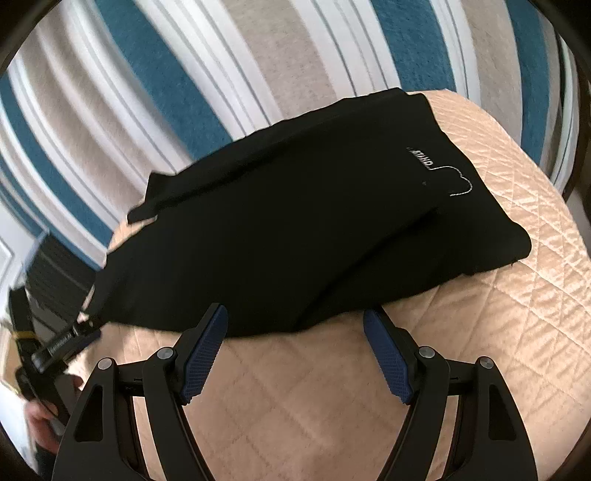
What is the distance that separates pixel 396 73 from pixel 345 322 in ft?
1.680

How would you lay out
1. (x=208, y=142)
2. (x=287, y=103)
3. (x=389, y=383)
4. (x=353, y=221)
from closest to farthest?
1. (x=389, y=383)
2. (x=353, y=221)
3. (x=287, y=103)
4. (x=208, y=142)

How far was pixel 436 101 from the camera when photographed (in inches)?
9.64

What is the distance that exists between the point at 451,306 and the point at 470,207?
0.068 meters

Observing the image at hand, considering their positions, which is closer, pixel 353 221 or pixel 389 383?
pixel 389 383

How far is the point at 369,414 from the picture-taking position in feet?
0.282

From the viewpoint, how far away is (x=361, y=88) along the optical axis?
1.228 ft

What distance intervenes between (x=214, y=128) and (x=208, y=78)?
133 millimetres

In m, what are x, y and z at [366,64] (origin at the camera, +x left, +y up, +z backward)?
(-0.148, 0.371, -0.330)

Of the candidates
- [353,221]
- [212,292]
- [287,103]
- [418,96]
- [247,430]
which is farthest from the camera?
[287,103]

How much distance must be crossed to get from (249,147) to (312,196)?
17.2 cm

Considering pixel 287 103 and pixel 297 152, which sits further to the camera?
pixel 287 103

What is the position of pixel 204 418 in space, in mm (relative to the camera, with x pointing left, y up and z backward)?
(61, -117, -113)

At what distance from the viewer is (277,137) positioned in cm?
27.8

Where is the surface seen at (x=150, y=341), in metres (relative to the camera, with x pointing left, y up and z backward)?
(0.140, -0.092, -0.174)

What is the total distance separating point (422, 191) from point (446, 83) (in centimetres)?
36.4

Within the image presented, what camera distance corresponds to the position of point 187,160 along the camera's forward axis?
0.533m

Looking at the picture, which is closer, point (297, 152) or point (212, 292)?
point (212, 292)

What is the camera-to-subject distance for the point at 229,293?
0.160 metres

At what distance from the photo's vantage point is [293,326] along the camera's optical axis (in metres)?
0.128

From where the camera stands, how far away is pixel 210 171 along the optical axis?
29.8cm

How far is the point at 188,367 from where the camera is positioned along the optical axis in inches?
2.59

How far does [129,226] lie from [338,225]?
48.1 centimetres
